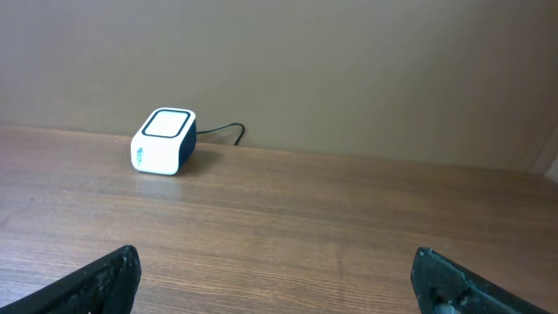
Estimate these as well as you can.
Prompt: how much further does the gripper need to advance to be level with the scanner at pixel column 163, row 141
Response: 38.5 cm or so.

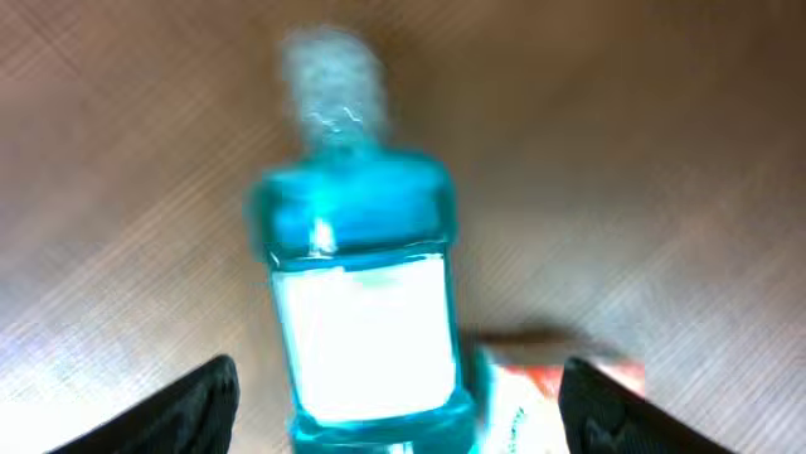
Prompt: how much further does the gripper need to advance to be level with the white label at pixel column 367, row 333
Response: 4.6 cm or so.

